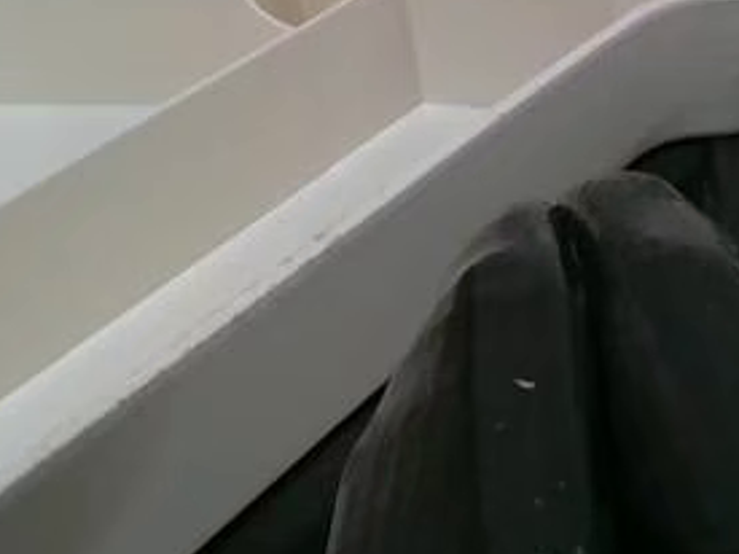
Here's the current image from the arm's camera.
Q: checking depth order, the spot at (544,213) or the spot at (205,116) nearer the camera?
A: The spot at (544,213)
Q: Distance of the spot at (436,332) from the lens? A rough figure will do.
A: 7 cm
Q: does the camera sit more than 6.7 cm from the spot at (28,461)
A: Yes
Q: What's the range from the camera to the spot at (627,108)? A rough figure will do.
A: 18 cm
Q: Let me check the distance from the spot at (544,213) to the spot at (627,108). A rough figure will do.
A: 10 cm
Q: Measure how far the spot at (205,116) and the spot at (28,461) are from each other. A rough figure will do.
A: 7 cm
